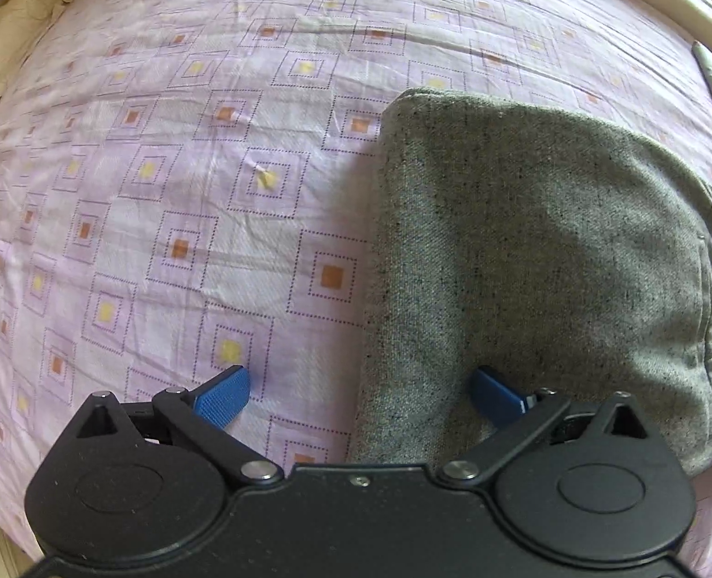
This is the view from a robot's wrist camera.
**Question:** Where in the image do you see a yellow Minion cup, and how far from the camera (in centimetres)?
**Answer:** yellow Minion cup not found

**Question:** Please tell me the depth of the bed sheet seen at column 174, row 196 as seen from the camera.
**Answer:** about 14.6 cm

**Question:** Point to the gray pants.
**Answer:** column 533, row 247

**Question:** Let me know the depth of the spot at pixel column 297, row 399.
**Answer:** about 13.5 cm

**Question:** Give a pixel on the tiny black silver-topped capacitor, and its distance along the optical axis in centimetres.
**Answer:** not in this picture

